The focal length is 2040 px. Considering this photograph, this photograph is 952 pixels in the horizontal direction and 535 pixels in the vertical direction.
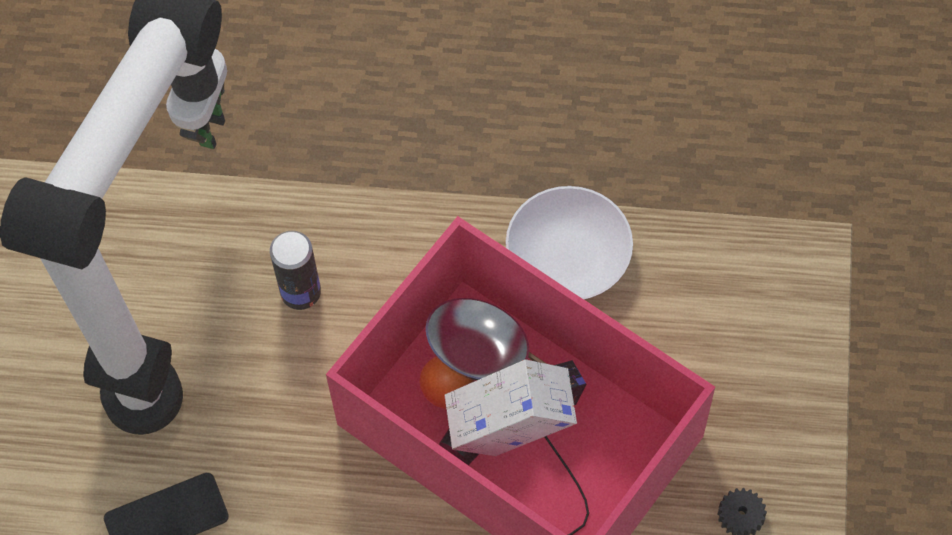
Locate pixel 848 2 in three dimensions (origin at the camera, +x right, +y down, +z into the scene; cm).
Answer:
(68.5, -48.8, 375.3)

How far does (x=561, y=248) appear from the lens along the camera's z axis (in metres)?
2.67

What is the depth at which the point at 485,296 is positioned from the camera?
263.7 cm

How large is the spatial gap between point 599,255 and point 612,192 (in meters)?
0.95

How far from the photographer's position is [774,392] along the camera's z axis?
2.58 metres

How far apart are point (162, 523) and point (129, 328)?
290 millimetres

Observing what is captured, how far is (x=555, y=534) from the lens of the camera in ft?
7.64

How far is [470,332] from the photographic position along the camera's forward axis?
8.330 ft

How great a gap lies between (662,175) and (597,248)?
3.184ft

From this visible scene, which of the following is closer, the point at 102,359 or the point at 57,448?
the point at 102,359

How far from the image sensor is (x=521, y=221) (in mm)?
2657

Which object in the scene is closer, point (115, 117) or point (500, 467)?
point (115, 117)

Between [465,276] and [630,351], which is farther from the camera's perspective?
[465,276]

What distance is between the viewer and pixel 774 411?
8.426 ft

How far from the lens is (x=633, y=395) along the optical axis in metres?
2.58

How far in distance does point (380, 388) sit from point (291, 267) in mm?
200

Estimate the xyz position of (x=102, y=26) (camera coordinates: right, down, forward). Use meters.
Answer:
(-0.689, -0.445, 3.761)

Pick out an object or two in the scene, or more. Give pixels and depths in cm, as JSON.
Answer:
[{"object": "box", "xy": [510, 408], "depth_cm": 234.1}, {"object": "gear", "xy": [744, 505], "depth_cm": 249.5}]
